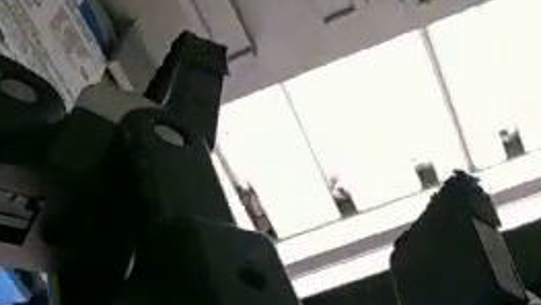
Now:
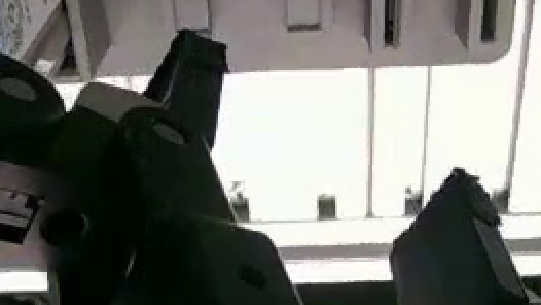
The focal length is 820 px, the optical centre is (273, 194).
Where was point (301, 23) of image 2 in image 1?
[335, 11]
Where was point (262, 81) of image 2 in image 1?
[321, 76]
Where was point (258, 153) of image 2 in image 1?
[342, 146]
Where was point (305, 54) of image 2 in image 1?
[349, 38]
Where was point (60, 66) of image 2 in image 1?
hidden
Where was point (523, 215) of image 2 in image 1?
out of view
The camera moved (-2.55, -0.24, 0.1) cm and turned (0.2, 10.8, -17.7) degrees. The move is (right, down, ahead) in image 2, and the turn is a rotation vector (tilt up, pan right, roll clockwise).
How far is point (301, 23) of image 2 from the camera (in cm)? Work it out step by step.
Match in image 1: (335, 11)
Lens distortion: small
With the camera's turn undone = (335, 11) rotated by (-0.2, -10.8, 17.7) degrees = (235, 18)
Disparity in x = 235 - 301 = -66 px
Pixels from centre = 235 - 273 = -38 px
Depth = (focal length * move right - pixels from centre * move ahead) / disparity = (820 * (-2.55) - (-38) * 0.1) / (-66) = (-2091 - (-3.8)) / (-66) = -2087.2 / (-66) = 31.6 cm
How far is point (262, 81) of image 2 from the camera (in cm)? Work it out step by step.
Match in image 1: (321, 76)
Lens distortion: small
With the camera's turn undone = (321, 76) rotated by (-0.2, -10.8, 17.7) degrees = (202, 75)
Disparity in x = 202 - 262 = -60 px
Pixels from centre = 202 - 273 = -71 px
Depth = (focal length * move right - pixels from centre * move ahead) / disparity = (820 * (-2.55) - (-71) * 0.1) / (-60) = (-2091 - (-7.1)) / (-60) = -2083.9 / (-60) = 34.7 cm
